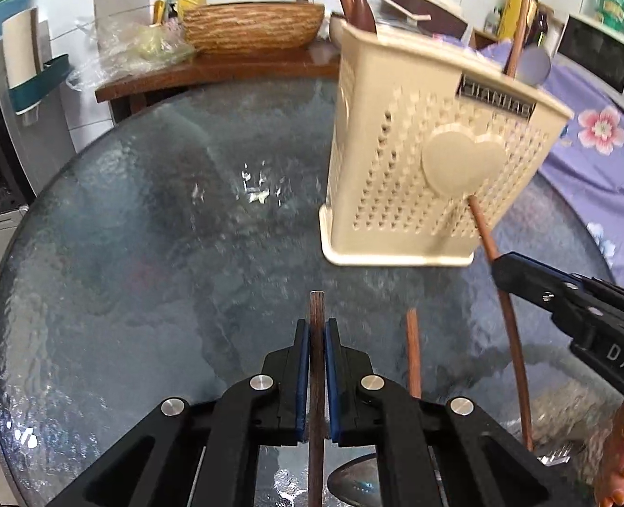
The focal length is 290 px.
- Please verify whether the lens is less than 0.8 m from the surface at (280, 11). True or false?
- true
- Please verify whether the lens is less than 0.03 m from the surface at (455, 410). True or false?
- false
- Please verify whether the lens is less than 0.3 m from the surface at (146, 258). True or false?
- true
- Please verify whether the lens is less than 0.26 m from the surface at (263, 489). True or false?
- true
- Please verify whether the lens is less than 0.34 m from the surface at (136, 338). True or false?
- true
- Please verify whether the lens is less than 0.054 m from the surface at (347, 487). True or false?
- false
